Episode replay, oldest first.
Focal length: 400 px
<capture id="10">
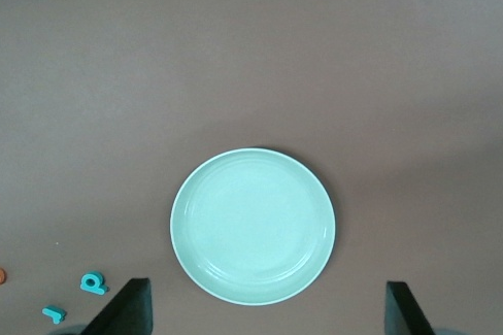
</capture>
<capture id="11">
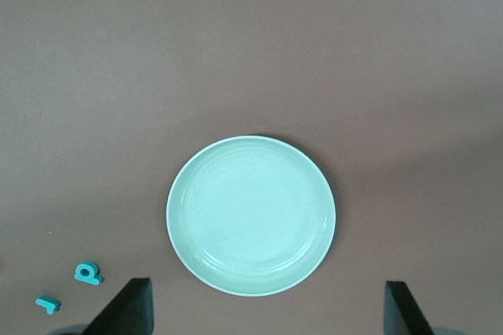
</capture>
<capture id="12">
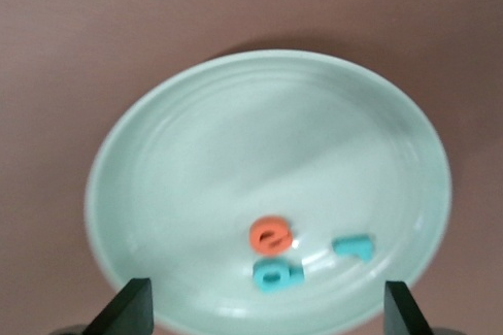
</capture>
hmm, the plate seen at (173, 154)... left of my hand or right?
left
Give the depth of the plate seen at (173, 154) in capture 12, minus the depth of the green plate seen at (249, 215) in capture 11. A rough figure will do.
-27 cm
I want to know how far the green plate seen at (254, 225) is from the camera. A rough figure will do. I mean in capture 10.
about 50 cm
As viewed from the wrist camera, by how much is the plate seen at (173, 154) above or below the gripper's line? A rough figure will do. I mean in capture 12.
5 cm up
